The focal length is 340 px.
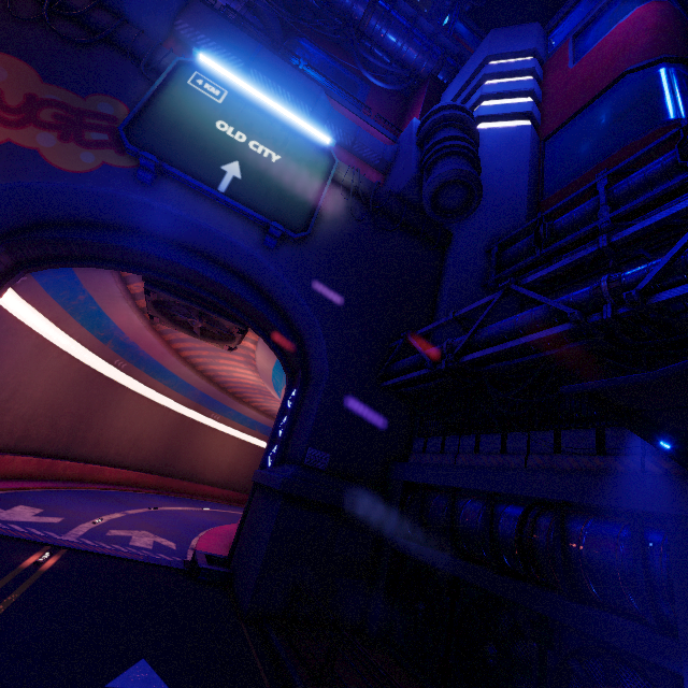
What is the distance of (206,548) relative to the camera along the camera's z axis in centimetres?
1692

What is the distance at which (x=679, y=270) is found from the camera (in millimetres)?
6344

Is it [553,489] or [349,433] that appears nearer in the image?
[553,489]

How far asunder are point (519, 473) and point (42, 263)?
19.8 metres

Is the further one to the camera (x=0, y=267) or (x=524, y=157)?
(x=524, y=157)

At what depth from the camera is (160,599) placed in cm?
1010

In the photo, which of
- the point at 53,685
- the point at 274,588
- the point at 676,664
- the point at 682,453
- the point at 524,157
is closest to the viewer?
the point at 682,453

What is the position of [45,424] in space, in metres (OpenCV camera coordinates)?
(-19.11, 5.13, 22.03)

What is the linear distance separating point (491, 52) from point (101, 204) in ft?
97.3

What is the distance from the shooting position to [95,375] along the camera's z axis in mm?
25234

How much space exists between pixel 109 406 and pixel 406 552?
87.6ft

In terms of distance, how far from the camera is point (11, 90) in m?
11.9

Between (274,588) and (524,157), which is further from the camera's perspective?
(524,157)

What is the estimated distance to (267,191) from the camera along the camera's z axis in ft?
47.7

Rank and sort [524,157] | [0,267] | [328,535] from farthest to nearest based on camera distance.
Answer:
[524,157] → [0,267] → [328,535]

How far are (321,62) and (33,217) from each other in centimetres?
3409

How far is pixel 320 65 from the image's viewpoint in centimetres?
3500

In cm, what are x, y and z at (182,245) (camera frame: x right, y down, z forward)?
(-724, -440, 1540)

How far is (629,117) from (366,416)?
732 inches

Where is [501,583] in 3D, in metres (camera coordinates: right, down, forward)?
(3.74, 5.69, 8.18)

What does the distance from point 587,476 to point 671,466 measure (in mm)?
1486

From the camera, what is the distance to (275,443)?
657 inches

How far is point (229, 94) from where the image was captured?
15.0 m
